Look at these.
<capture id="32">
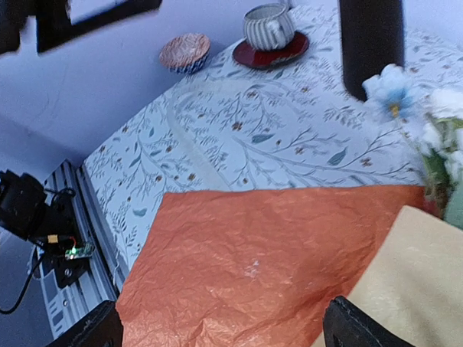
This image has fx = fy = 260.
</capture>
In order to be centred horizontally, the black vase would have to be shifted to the left.
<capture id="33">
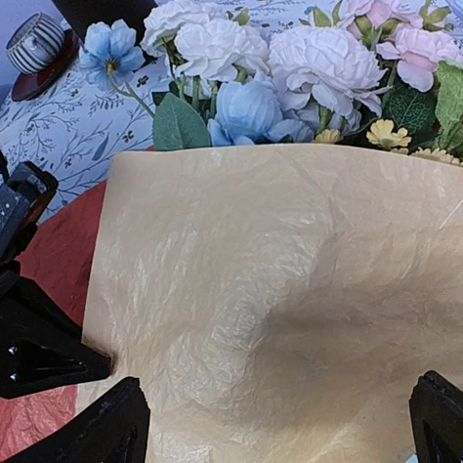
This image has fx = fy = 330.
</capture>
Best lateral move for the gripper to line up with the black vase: left.
